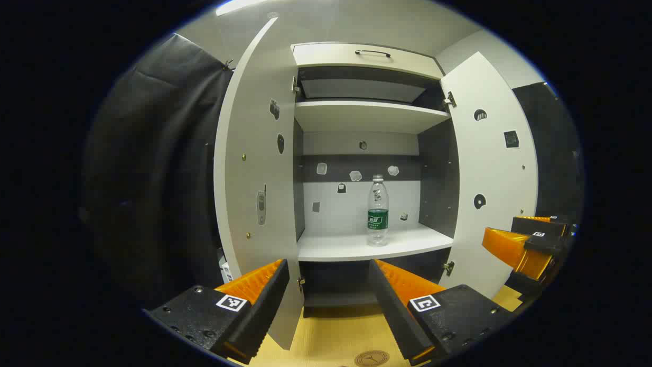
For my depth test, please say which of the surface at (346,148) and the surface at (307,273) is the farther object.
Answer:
surface at (346,148)
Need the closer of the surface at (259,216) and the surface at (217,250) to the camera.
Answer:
surface at (259,216)
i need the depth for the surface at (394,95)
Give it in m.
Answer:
0.571
